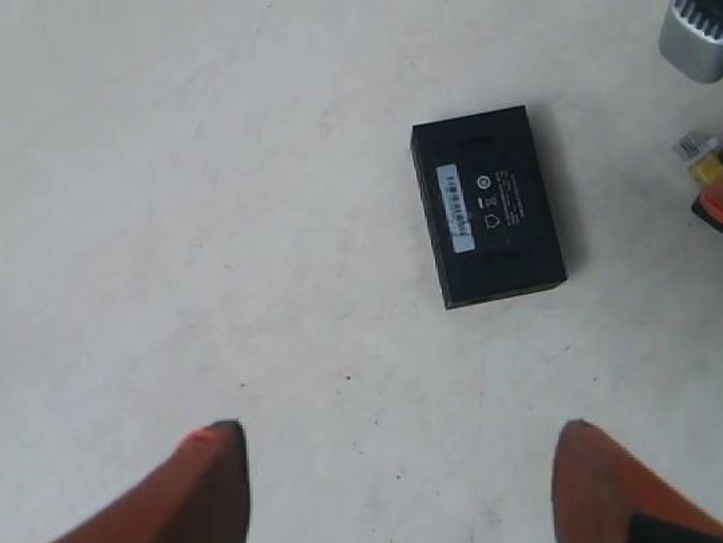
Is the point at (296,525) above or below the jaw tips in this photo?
below
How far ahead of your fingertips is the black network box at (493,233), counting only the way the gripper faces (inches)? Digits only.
7.0
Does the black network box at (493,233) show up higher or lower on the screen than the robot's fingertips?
higher
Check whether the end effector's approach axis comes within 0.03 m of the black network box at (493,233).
nope
